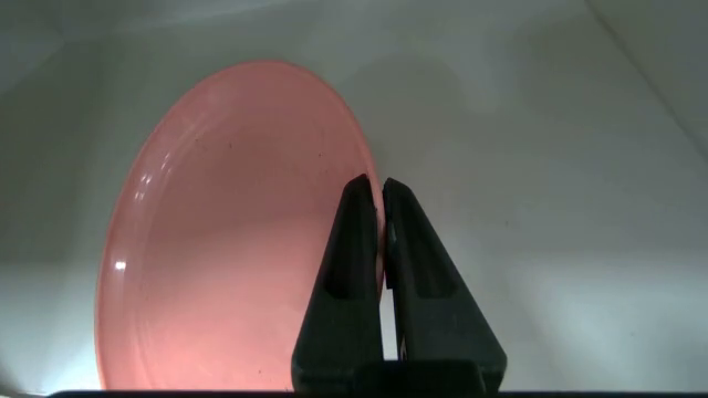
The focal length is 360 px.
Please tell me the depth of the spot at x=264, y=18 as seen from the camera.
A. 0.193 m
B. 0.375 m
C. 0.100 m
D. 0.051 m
B

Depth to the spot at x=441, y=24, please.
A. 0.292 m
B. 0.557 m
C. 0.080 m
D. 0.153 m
A

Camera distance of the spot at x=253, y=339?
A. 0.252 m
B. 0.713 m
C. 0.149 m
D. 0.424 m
C

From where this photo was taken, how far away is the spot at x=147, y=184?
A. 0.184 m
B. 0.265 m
A

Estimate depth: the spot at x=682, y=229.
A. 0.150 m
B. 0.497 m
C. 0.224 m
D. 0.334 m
A

